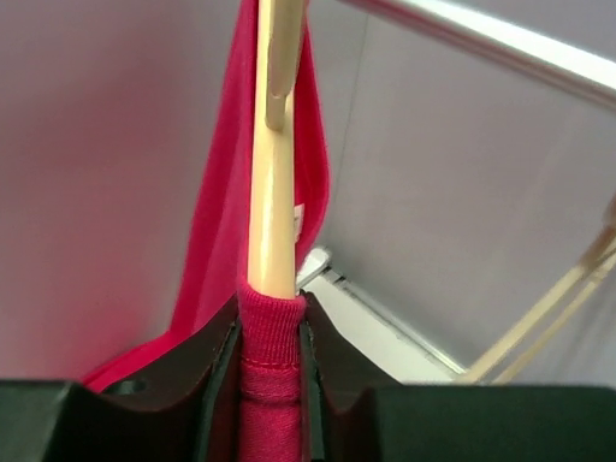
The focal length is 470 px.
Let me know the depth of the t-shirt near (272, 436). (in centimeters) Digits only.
10.1
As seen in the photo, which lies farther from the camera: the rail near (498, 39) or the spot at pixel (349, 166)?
spot at pixel (349, 166)
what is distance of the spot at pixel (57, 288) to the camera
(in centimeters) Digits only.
42.1
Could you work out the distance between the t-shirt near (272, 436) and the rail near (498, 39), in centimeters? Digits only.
23.3
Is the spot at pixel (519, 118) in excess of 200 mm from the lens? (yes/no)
Yes.
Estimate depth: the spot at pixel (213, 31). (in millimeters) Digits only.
404
